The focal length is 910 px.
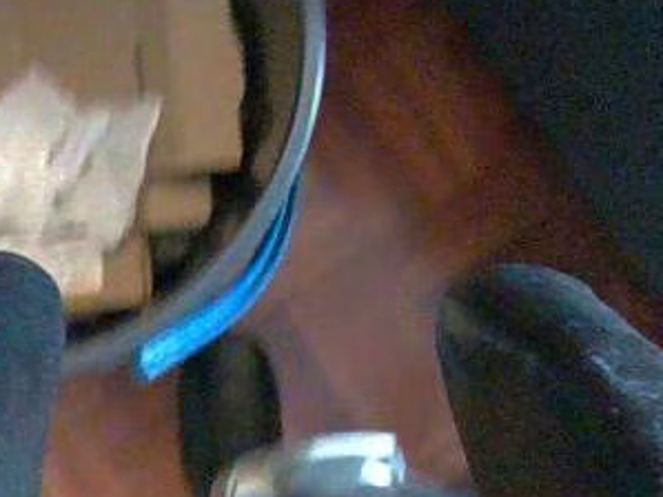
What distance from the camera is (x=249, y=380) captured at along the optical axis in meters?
0.617

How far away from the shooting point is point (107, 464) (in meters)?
0.621

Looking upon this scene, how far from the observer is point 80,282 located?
46.1 cm

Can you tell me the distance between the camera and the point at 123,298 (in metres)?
0.461

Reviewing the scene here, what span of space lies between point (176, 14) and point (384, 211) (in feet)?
0.840

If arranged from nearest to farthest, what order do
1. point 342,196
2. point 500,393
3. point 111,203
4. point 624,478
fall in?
point 624,478
point 500,393
point 111,203
point 342,196

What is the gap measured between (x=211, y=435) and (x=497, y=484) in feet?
1.732

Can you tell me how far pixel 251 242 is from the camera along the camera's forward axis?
1.176 feet

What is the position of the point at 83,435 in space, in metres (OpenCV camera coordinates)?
(-0.178, 0.135, 0.621)

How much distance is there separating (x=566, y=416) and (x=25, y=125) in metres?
0.468

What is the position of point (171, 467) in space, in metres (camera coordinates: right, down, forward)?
(-0.115, 0.157, 0.630)

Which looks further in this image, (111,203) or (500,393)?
(111,203)

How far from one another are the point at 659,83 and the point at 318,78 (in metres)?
0.247

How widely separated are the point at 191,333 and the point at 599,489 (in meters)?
0.315

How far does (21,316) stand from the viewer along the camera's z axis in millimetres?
83

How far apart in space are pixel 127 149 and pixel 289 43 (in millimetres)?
127

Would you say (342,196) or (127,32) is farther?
(342,196)

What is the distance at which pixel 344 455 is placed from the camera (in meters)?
0.318

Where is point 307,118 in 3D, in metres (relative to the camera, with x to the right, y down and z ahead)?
(-0.012, -0.055, 0.382)

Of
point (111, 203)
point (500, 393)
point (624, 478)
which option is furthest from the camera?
point (111, 203)

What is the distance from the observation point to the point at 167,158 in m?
0.482

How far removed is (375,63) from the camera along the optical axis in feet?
2.277
